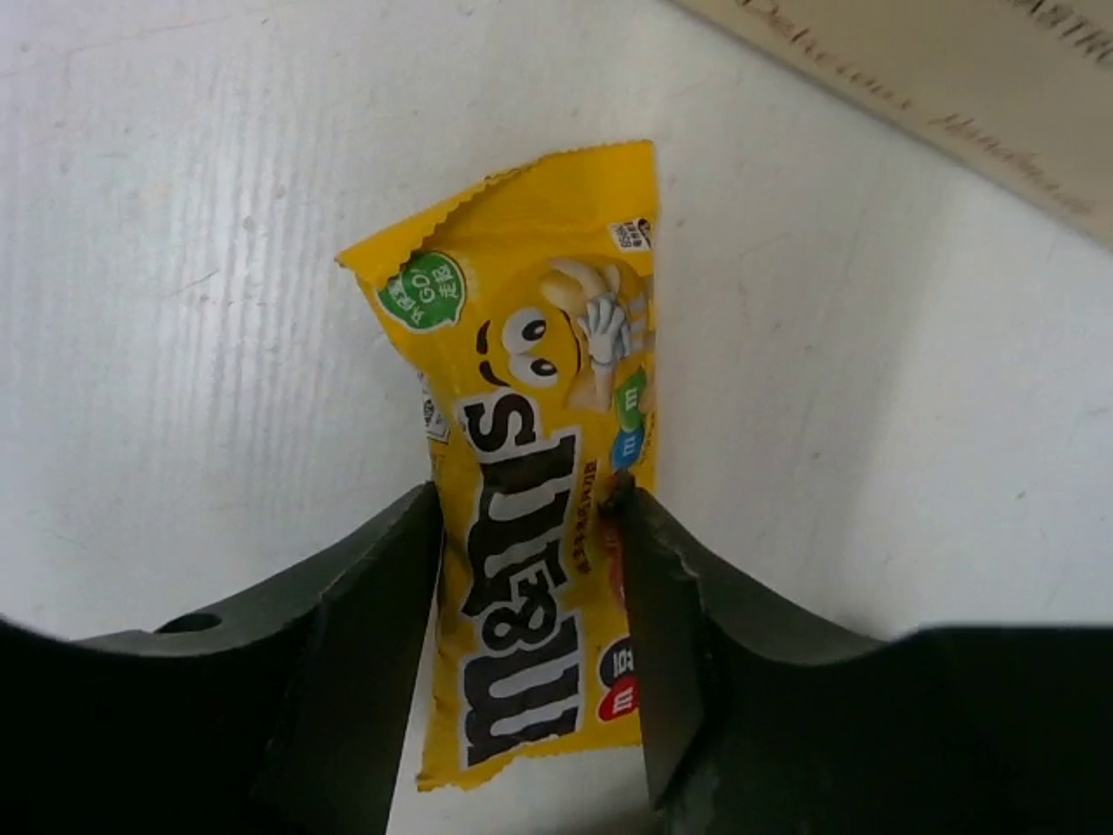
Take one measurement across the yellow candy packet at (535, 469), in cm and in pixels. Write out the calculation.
Real size ~ 11.6 cm
Edges: (491, 175), (578, 750)
Apparent size = sqrt((578 - 491)**2 + (750 - 175)**2) = 582 px
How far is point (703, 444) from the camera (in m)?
0.150
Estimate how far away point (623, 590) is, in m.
0.139
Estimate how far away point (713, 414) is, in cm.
14.9
